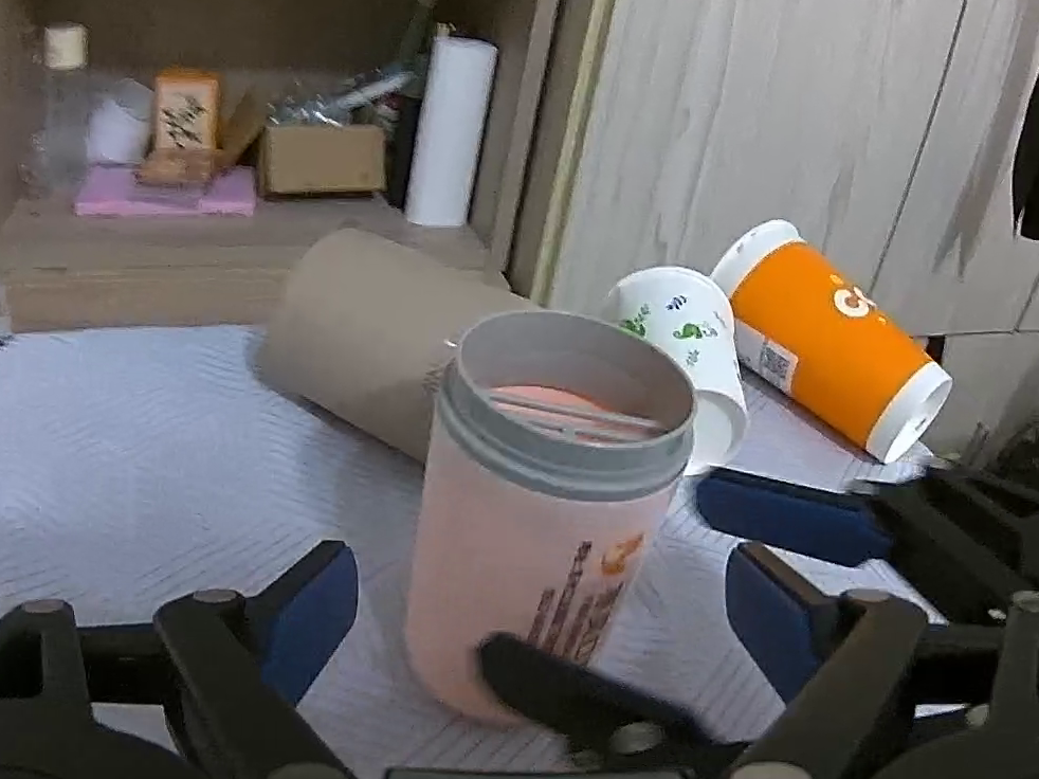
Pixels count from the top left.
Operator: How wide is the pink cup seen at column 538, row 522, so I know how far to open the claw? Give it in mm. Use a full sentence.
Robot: A grasp on the pink cup seen at column 538, row 522 requires a jaw opening of about 54 mm.
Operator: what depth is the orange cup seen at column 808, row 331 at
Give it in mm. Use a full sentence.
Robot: The orange cup seen at column 808, row 331 sits 398 mm from the camera.
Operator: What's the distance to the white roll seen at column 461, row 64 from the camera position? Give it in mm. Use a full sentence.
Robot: As far as I can tell, the white roll seen at column 461, row 64 is 669 mm from the camera.
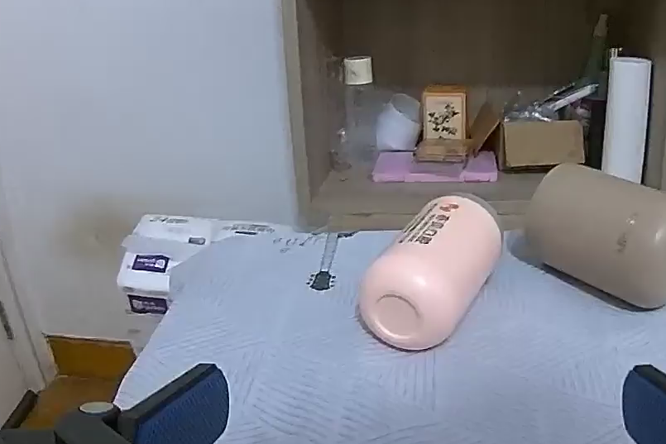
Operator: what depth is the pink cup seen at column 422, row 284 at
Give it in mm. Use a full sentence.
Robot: The pink cup seen at column 422, row 284 sits 332 mm from the camera.
